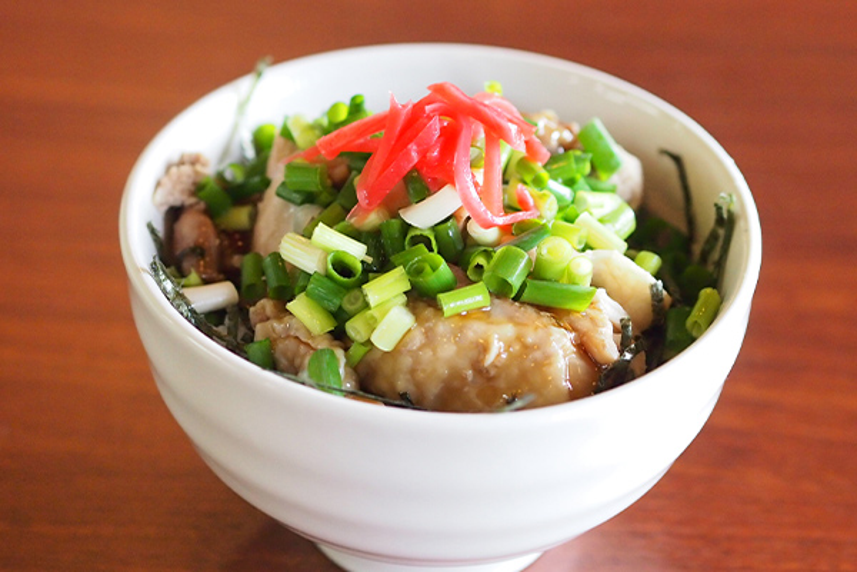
Need to know how long the bowl rim is before moving on. Tell me briefly.
Maybe 0.127 m.

Give me the depth of the bowl rim. Answer in a sentence.
It's about 0.246 m away.

What's the overall length of the chopped green onion @ (557, 295)? Tell me briefly.
Best guess, 0.017 m.

